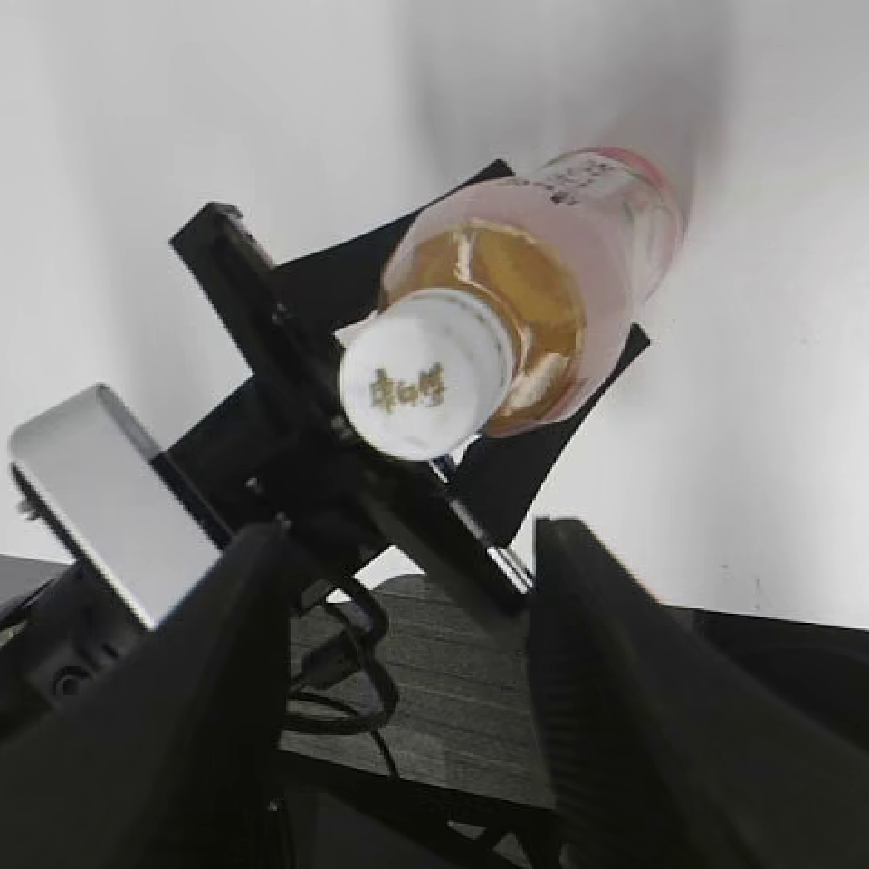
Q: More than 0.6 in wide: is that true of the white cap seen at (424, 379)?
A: yes
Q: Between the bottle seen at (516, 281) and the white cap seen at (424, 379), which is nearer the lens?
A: white cap
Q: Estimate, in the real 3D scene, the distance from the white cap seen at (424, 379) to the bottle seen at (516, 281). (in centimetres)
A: 4.3
